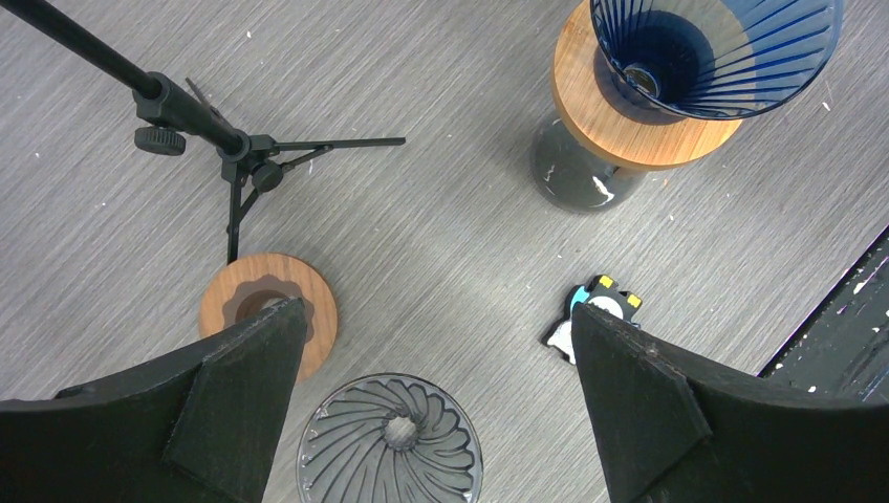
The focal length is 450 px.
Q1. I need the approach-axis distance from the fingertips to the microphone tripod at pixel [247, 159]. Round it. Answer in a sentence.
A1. Counting only the direction the gripper points, the microphone tripod at pixel [247, 159] is ahead of the jaw tips by 0.16 meters.

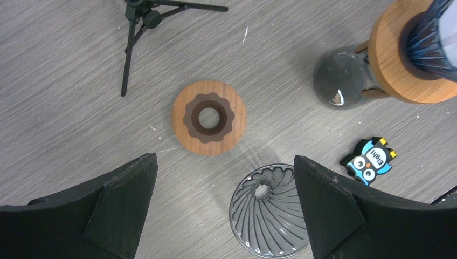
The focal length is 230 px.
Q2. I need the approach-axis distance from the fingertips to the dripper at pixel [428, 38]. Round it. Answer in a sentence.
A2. Counting only the direction the gripper points, the dripper at pixel [428, 38] is ahead of the jaw tips by 0.07 meters.

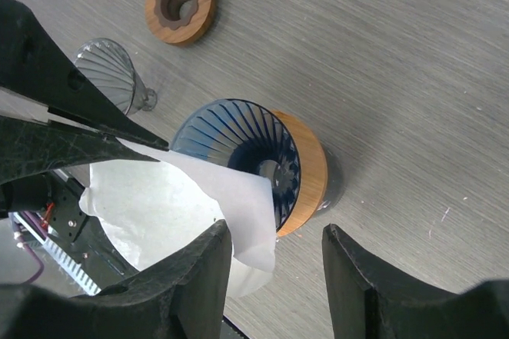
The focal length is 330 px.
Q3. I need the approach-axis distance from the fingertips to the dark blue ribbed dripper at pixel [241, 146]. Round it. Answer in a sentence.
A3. Counting only the direction the gripper points, the dark blue ribbed dripper at pixel [241, 146] is ahead of the jaw tips by 0.11 meters.

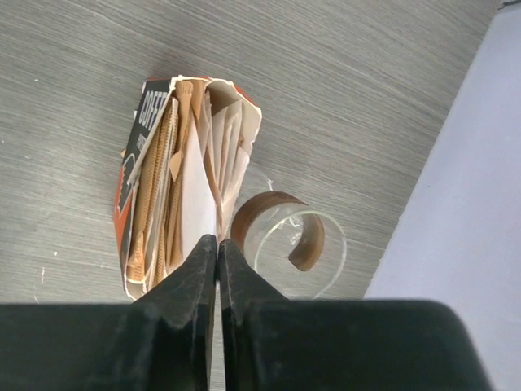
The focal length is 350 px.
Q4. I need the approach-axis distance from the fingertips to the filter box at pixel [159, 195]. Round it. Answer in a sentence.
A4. Counting only the direction the gripper points, the filter box at pixel [159, 195] is ahead of the jaw tips by 0.05 meters.

